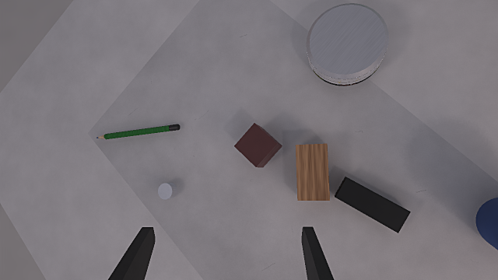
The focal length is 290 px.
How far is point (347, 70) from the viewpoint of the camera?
12.13 inches

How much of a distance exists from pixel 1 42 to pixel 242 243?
187.9cm

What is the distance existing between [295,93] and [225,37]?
12.5 cm

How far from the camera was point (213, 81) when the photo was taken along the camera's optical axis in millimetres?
388

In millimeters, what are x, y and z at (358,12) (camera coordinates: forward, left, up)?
(311, -116, 136)

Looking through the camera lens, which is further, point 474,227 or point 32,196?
point 32,196

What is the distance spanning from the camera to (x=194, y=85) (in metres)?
0.396

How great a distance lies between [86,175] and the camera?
16.99 inches

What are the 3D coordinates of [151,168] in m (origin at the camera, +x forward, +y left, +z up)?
(0.402, 0.135, -0.039)

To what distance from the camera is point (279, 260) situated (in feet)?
1.125

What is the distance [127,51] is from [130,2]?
0.250 feet

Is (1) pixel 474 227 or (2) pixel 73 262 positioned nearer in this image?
(1) pixel 474 227

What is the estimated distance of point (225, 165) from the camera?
37.3cm

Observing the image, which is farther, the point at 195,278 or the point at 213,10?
the point at 213,10

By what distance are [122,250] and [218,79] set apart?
0.880ft

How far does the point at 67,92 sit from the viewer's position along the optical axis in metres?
0.456

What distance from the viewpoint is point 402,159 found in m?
0.317
